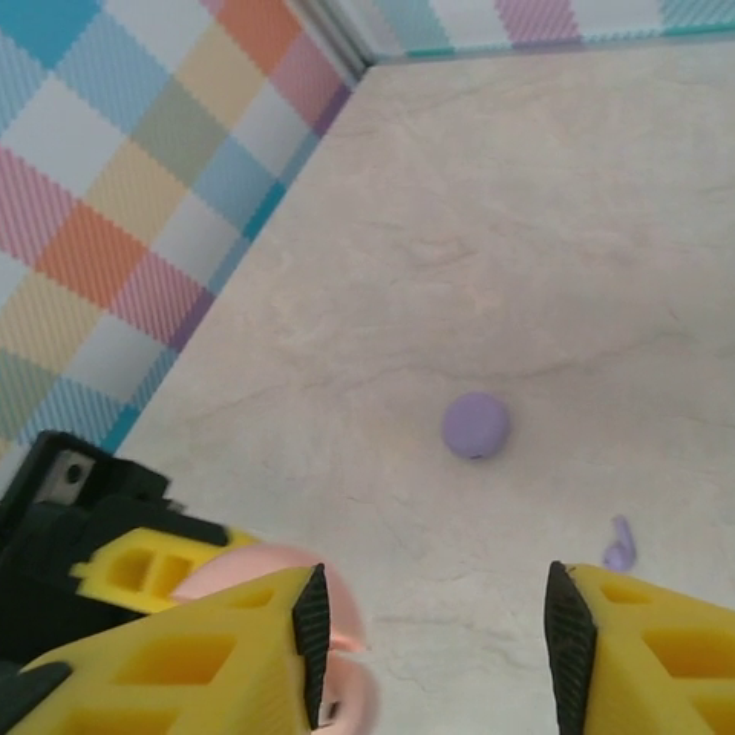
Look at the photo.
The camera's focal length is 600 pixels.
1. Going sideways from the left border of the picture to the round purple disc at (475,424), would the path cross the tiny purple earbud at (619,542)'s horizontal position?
No
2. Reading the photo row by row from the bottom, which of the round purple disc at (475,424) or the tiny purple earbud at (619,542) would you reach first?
The tiny purple earbud
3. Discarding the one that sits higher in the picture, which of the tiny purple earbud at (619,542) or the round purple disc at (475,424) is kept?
The tiny purple earbud
